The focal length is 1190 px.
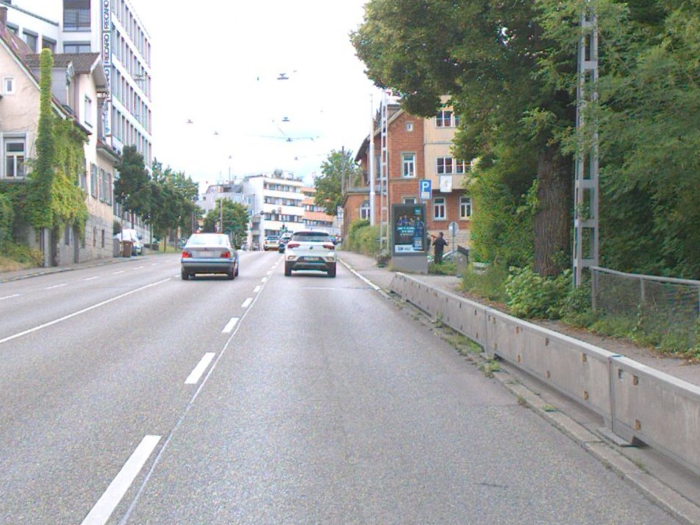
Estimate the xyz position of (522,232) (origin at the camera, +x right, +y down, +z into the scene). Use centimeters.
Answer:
(402, -67, 2789)

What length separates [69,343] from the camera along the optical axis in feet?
52.1

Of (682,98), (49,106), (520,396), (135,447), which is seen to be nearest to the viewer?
(135,447)

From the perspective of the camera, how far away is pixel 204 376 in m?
12.5

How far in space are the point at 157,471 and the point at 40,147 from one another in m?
47.8

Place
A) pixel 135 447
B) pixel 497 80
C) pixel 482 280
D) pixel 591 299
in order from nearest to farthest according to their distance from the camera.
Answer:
pixel 135 447
pixel 591 299
pixel 497 80
pixel 482 280

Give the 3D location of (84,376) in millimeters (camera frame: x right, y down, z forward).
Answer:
(-2754, 1129, 12353)

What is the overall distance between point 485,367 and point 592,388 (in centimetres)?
382

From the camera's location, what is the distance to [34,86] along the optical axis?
5797cm

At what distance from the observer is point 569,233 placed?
824 inches

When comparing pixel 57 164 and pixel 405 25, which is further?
pixel 57 164

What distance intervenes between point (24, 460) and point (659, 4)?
14487 millimetres

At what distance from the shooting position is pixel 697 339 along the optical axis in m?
14.2

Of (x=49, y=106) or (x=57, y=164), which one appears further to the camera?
(x=57, y=164)

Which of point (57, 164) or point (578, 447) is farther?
point (57, 164)

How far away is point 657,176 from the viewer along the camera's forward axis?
59.5 ft

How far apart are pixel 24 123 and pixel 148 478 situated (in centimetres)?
5311

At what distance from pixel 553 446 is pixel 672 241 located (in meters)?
11.4

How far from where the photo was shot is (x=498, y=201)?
3014cm

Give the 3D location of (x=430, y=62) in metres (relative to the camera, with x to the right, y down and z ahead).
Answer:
(1.56, -3.67, 22.86)

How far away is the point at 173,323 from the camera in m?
19.4

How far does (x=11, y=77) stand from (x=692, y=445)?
180ft

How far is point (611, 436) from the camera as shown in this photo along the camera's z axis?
877 cm
